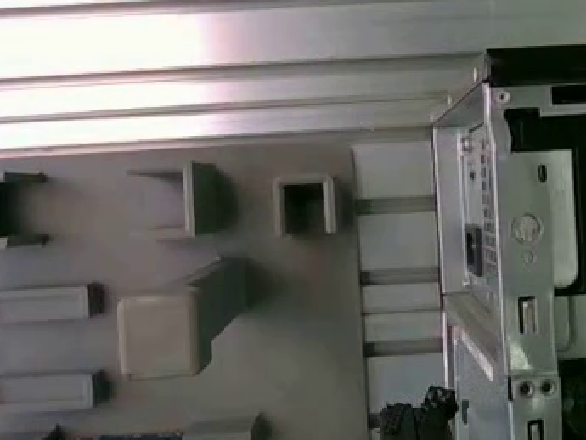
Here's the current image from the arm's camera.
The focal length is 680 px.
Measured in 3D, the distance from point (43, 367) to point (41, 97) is 14.9 cm.
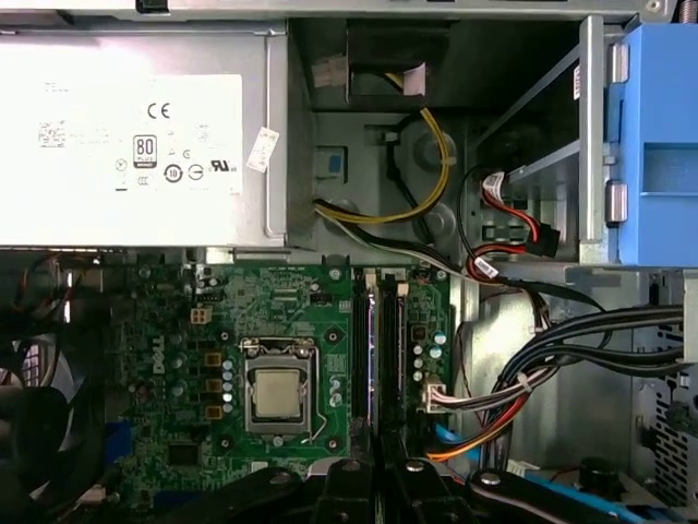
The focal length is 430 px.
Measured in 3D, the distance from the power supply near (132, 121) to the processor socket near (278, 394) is 19.7 cm.
